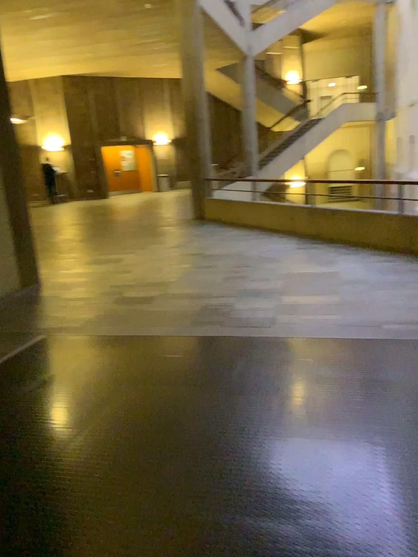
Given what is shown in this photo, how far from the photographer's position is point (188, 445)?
7.96ft

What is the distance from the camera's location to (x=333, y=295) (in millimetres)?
4957

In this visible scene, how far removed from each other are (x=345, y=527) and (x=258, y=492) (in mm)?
373

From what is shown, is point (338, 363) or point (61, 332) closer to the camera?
point (338, 363)

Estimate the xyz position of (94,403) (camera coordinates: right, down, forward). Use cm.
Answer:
(-68, 74, 294)

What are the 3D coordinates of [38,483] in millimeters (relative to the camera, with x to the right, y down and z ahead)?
(-751, 899, 2197)

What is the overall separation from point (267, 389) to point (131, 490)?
1160 mm

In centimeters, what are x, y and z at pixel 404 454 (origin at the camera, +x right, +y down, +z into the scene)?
(88, 79, 223)

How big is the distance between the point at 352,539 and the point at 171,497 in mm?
720

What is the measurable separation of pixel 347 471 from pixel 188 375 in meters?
1.42

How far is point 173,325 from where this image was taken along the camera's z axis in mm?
4498

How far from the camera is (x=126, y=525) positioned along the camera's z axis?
1889 millimetres

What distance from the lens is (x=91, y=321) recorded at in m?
4.73

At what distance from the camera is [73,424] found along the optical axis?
106 inches

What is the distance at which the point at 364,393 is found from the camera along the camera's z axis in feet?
9.41

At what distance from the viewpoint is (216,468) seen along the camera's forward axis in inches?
87.4

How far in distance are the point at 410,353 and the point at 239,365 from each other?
1202mm

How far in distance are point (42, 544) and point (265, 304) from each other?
3.35 metres

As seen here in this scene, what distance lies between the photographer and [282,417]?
8.69 ft
